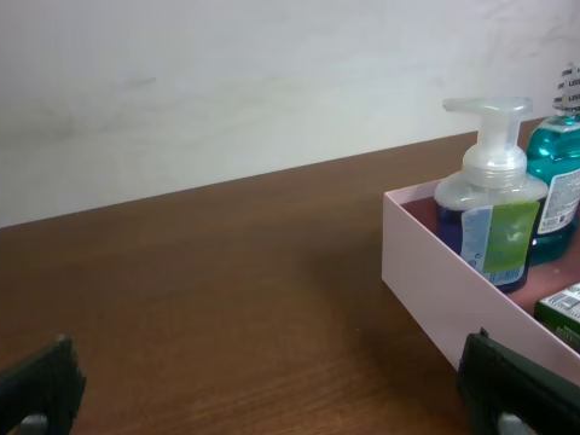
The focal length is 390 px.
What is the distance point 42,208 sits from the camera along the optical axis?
0.58 meters

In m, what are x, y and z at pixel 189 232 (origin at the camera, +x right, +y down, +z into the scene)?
(-0.130, 0.019, 0.499)

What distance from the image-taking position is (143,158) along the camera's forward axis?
1.902 ft

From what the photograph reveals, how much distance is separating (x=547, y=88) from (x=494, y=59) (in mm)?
132

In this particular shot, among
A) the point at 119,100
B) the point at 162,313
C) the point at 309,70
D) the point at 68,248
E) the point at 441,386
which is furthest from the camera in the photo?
the point at 309,70

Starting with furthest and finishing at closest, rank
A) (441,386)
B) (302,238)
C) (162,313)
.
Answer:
(302,238) → (162,313) → (441,386)

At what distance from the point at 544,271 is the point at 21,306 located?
524 millimetres

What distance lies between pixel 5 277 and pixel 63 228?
11.0cm

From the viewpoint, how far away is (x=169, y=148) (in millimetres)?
582

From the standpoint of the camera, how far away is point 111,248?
0.49m

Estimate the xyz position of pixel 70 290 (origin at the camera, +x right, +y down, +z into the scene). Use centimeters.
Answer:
(-24.2, 8.0, 41.9)

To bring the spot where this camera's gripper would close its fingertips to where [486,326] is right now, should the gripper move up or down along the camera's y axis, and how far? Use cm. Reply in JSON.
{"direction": "down", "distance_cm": 3.3}

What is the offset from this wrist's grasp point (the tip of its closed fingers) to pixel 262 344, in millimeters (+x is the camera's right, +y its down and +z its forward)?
(-18, 72, 230)

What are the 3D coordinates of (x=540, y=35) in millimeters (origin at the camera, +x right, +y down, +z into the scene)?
(405, -295, 647)

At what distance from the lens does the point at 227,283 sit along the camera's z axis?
40.1 centimetres

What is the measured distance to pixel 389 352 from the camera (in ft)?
1.01

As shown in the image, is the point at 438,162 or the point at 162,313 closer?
the point at 162,313

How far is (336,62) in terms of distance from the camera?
586 mm

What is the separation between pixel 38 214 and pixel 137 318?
0.33 m

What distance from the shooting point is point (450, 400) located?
26.7 cm

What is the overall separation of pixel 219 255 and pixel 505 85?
22.32 inches

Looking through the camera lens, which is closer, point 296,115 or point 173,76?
point 173,76

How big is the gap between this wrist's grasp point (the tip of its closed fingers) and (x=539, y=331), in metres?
0.17

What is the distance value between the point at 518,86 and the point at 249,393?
0.68 meters

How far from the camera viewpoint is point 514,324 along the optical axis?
0.22 m

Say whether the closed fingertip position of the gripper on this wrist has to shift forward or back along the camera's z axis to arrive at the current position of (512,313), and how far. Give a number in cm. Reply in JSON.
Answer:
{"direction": "forward", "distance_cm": 12.1}
